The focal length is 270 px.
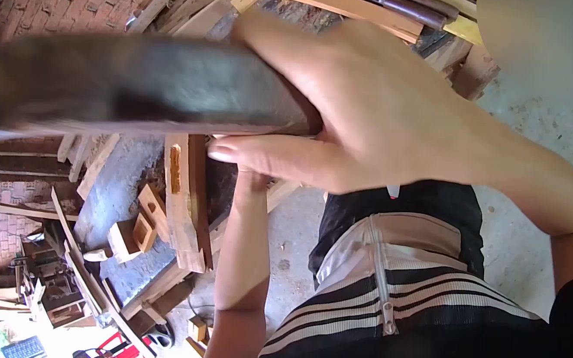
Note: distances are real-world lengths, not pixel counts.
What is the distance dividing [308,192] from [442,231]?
2.763 ft

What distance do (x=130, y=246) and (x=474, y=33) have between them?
0.96 meters

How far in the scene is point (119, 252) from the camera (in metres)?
0.62

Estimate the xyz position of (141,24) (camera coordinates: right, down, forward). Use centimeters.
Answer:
(-78.5, -76.8, 105.0)

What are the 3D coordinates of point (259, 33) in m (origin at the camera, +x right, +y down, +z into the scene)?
(-0.013, -0.060, 0.098)

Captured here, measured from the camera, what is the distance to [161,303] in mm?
1163

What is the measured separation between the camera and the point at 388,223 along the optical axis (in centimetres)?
38.3

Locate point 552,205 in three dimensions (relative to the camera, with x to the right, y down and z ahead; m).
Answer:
(0.197, 0.023, 0.124)

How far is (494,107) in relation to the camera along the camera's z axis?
2.915ft

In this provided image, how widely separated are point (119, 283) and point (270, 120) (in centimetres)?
93.4

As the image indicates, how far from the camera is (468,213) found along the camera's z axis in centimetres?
42.1

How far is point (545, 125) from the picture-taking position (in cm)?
78.4

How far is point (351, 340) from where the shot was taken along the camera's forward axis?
186 mm

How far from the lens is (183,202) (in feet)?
1.78

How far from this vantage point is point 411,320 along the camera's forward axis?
0.568 ft
